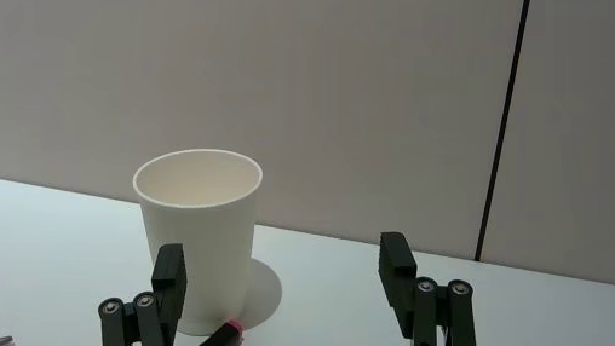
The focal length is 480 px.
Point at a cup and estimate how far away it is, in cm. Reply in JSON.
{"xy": [199, 223], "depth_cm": 30.1}
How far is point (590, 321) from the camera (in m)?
0.371
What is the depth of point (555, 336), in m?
0.358
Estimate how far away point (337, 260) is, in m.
0.433
